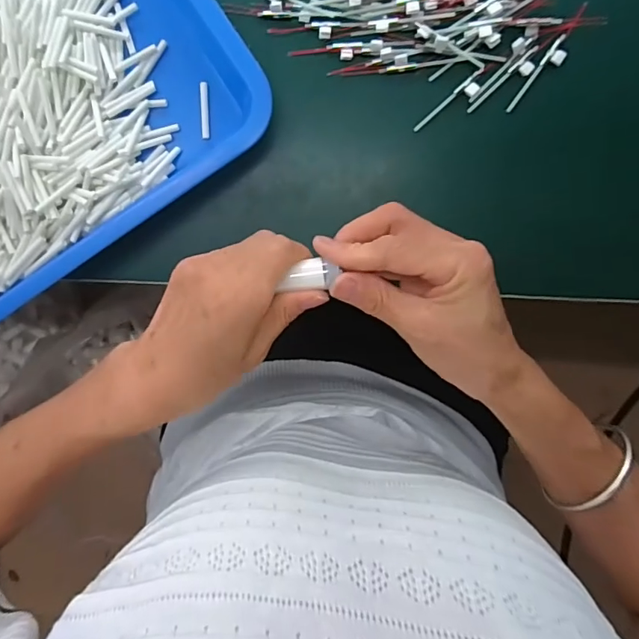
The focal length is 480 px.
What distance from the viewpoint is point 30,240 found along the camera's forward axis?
1.028ft

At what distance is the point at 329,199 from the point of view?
1.123ft

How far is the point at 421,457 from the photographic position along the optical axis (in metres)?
0.36

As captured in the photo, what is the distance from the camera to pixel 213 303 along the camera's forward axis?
246 mm

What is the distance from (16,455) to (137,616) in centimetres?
12.1

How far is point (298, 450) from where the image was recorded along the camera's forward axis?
322 millimetres

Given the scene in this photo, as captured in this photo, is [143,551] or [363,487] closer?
[143,551]

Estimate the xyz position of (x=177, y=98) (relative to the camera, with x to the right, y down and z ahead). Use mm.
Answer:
(-105, -164, 322)

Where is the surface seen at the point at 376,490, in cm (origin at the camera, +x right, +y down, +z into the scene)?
(3.0, 9.6, 29.8)

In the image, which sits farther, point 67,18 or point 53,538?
point 53,538

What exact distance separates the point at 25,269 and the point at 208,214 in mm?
140

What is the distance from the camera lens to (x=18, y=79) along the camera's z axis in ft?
0.96

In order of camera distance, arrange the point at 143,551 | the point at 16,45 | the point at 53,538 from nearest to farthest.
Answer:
1. the point at 143,551
2. the point at 16,45
3. the point at 53,538

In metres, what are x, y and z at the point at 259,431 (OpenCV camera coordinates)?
(-0.051, 0.088, 0.397)

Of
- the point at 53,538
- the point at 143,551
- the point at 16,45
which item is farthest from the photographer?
the point at 53,538

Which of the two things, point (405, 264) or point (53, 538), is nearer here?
point (405, 264)

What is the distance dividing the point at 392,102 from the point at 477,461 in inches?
12.34

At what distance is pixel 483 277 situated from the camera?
0.26 meters

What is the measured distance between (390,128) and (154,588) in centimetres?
30.9

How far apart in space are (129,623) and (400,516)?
146 millimetres

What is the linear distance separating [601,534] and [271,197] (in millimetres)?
297

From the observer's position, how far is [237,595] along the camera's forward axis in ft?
0.77

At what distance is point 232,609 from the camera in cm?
22.8
